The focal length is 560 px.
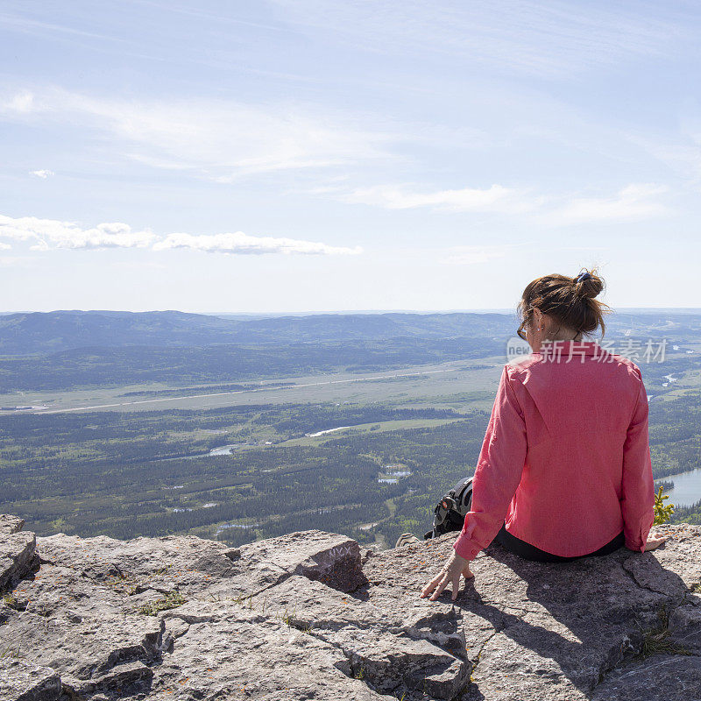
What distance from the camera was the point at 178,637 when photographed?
318cm

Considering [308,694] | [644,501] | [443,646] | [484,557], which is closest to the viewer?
[308,694]

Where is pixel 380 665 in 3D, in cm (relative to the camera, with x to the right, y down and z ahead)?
(15, 161, 286)

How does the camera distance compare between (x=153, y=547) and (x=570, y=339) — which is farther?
(x=153, y=547)

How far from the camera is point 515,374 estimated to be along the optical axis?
3.48 m

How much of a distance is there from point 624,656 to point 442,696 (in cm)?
124

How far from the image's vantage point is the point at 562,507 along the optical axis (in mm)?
3658

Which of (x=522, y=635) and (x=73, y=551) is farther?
(x=73, y=551)

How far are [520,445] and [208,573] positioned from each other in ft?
8.59

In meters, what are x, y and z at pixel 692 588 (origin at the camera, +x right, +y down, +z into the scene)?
(2.29, 1.59, 3.74)

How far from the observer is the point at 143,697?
264cm

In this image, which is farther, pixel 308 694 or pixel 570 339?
pixel 570 339

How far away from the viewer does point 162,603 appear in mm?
3799

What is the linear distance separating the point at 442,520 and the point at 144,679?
2.95 metres

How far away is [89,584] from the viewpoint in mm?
4109

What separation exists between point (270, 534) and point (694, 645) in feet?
255

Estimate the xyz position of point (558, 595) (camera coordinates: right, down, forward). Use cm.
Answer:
(141, 166, 378)

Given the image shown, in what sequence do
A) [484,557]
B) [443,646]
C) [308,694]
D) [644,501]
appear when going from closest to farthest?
[308,694], [443,646], [644,501], [484,557]

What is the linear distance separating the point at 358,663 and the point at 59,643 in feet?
5.34

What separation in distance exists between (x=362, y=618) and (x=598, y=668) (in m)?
1.33

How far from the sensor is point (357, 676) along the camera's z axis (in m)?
2.84

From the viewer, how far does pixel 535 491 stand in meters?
3.66

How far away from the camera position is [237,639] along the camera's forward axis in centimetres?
311
